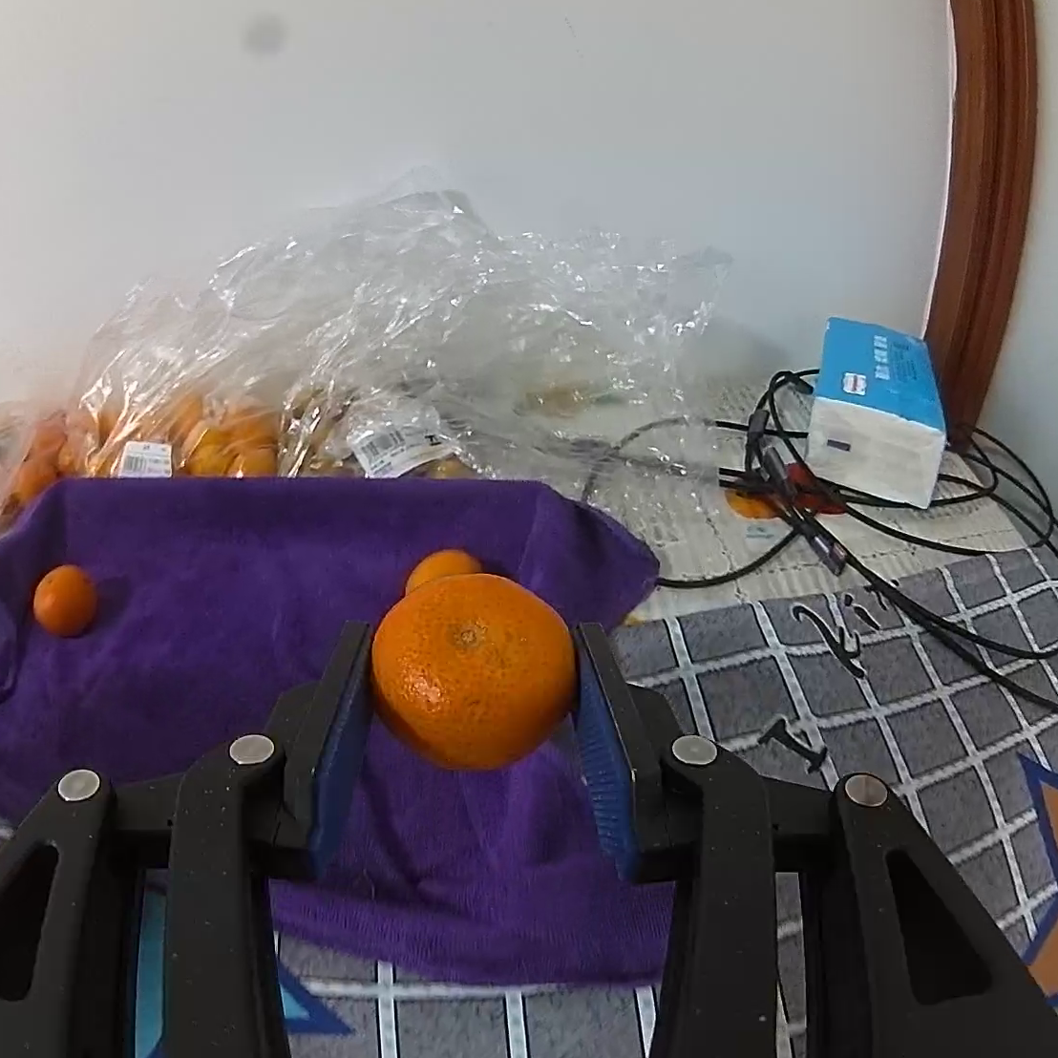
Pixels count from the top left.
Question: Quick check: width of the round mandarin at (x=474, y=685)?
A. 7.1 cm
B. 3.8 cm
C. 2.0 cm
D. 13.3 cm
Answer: B. 3.8 cm

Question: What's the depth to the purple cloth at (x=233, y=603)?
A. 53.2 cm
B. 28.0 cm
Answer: B. 28.0 cm

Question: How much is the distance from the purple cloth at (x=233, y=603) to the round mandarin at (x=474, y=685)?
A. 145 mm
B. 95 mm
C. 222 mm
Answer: C. 222 mm

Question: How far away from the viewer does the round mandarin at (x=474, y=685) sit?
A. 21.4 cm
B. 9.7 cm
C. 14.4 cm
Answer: B. 9.7 cm

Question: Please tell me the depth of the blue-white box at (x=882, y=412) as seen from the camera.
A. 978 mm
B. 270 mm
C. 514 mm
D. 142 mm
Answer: B. 270 mm

